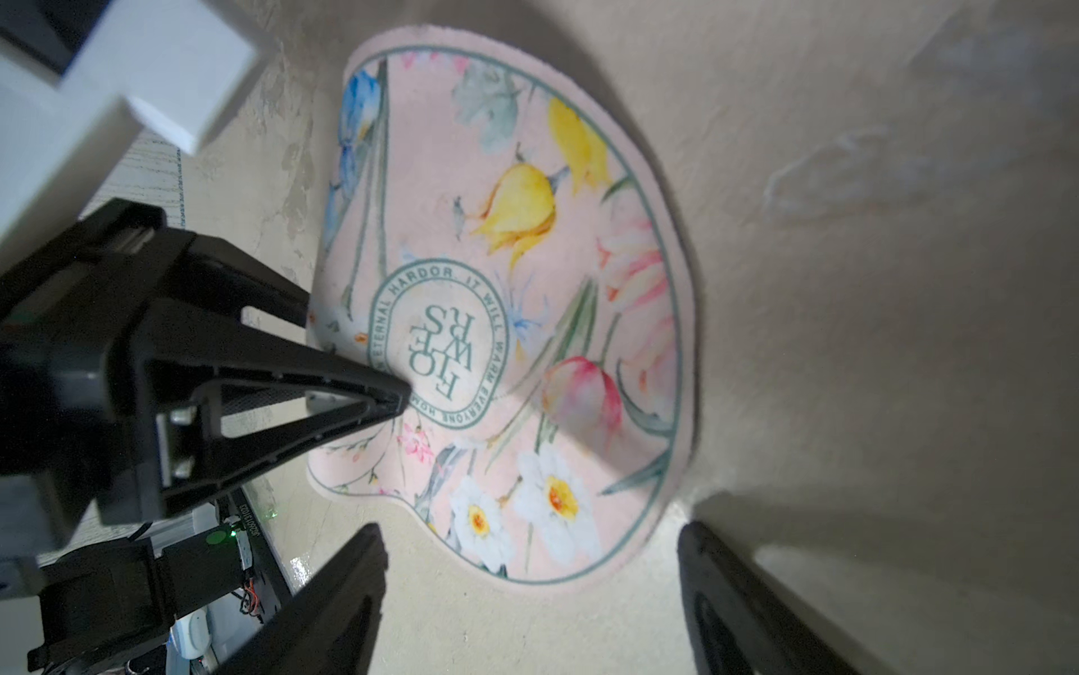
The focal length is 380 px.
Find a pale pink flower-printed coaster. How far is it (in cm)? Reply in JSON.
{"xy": [503, 273], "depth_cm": 11.7}
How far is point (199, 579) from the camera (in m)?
0.355
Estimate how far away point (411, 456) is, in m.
0.167
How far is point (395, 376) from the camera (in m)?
0.151
